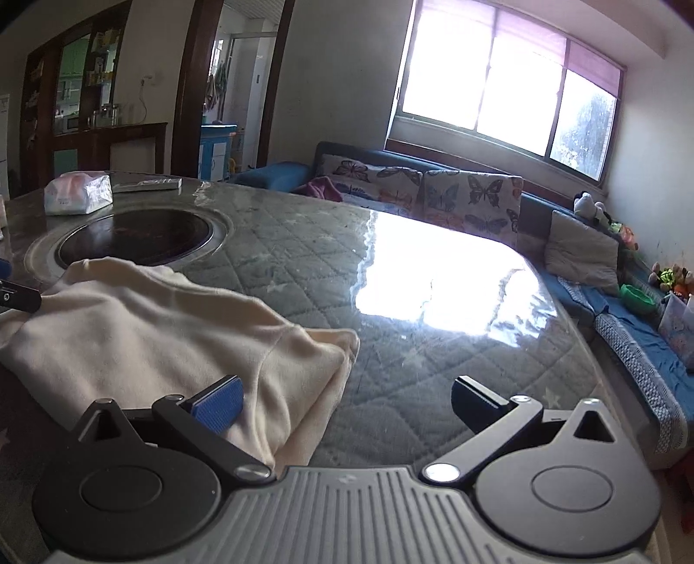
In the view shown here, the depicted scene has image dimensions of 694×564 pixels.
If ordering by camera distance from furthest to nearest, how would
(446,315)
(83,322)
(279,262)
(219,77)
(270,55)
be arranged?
1. (270,55)
2. (219,77)
3. (279,262)
4. (446,315)
5. (83,322)

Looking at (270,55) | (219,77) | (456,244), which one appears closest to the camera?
(456,244)

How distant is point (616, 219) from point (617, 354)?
1.720 metres

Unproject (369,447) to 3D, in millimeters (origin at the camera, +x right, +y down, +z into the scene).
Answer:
(13, 83, 172)

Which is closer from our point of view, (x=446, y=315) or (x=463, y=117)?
(x=446, y=315)

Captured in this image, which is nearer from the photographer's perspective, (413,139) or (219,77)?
(413,139)

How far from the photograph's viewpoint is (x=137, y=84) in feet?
5.923

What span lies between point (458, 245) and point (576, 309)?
3.990 ft

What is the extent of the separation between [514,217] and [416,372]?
1828mm

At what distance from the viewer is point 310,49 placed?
5.344ft

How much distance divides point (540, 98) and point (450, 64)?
2.767ft

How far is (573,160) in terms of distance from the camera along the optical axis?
2.201 m

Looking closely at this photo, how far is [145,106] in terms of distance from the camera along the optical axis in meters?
1.904

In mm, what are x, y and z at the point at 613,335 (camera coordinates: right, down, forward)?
(1240, 157, 1121)

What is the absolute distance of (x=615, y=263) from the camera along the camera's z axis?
1.589 metres

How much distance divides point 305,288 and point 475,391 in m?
0.231

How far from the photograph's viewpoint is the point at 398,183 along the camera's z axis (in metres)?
1.759

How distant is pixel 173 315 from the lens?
211 mm

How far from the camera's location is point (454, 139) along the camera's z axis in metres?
2.252

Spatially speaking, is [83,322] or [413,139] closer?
[83,322]

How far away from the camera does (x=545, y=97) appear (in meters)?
2.008

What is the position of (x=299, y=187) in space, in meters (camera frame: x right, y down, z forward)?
(-0.255, -0.610, 1.642)

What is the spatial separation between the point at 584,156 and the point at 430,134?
4.997 ft
